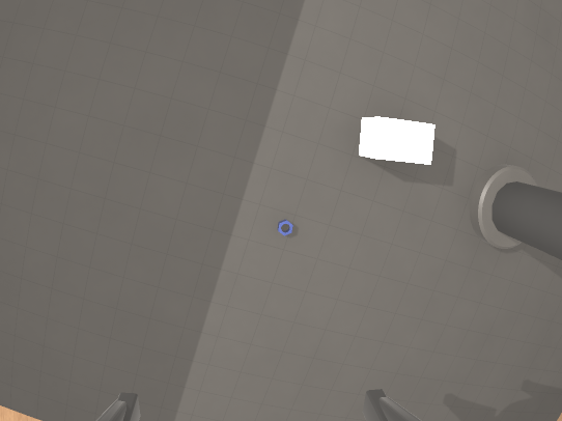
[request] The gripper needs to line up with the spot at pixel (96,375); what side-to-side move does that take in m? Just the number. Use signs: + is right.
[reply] -0.151
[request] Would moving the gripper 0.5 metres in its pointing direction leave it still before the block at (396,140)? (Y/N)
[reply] N
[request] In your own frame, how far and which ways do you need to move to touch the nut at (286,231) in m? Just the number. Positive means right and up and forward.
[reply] 0.046, 0.004, 0.256
